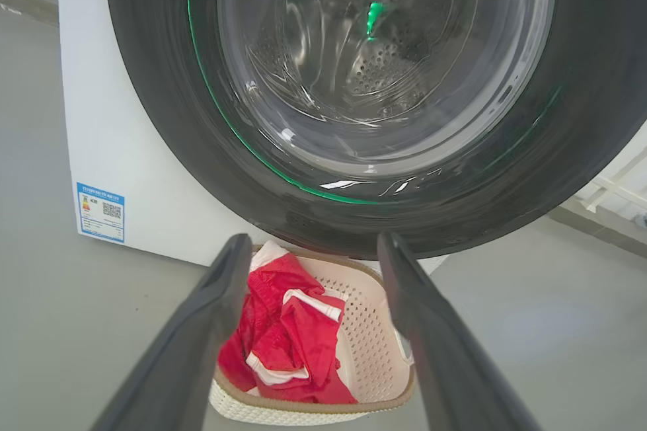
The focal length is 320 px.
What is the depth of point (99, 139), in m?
0.41
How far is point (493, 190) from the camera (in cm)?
40.0
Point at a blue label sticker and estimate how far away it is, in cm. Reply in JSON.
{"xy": [100, 204], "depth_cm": 47.4}
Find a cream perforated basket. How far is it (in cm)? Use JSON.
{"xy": [377, 371], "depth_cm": 53.0}
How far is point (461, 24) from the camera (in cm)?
34.5
